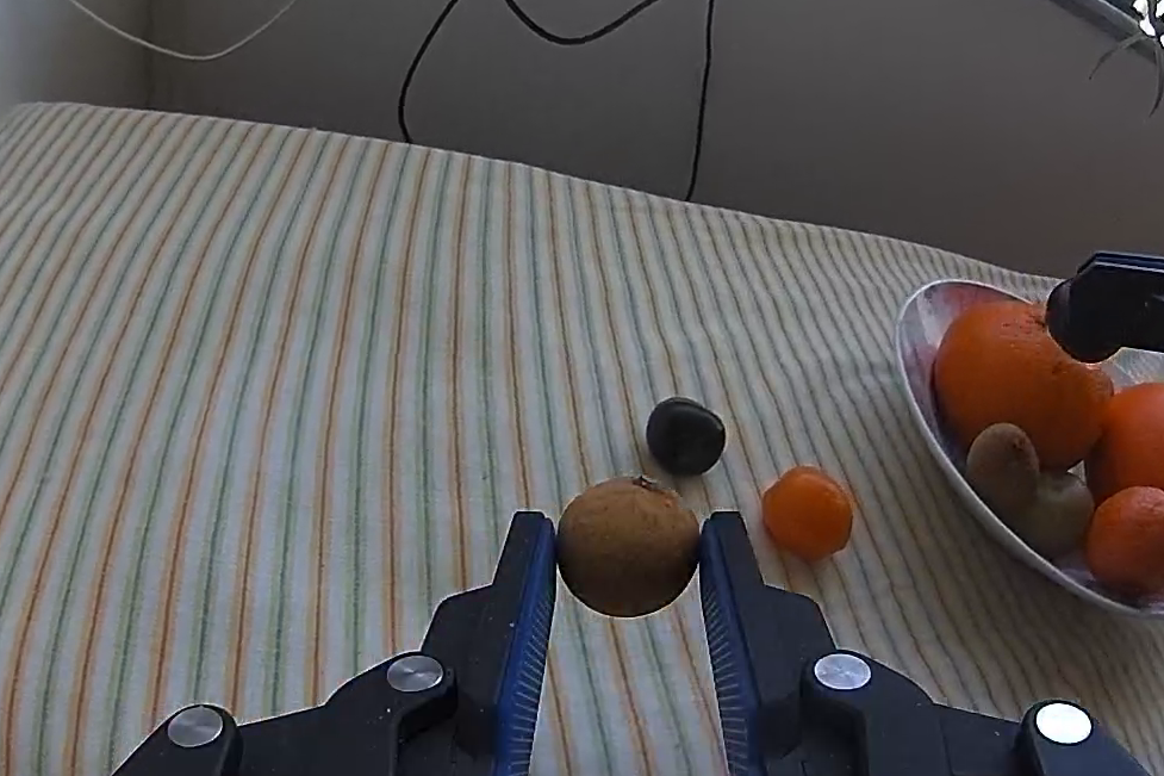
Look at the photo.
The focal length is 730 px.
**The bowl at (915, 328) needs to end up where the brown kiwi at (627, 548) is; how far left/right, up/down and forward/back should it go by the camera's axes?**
4.5 inches left, 1.5 inches down, 6.2 inches back

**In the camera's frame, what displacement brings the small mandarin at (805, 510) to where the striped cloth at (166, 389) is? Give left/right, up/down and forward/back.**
7.4 inches left, 1.4 inches up, 0.8 inches back

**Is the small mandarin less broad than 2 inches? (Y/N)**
Y

